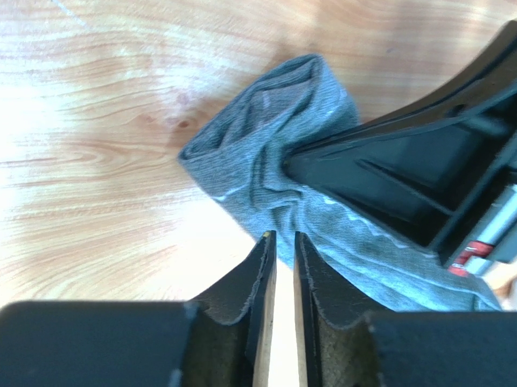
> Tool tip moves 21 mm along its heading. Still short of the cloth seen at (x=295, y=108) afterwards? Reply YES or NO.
YES
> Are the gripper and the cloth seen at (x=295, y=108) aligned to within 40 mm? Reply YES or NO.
YES
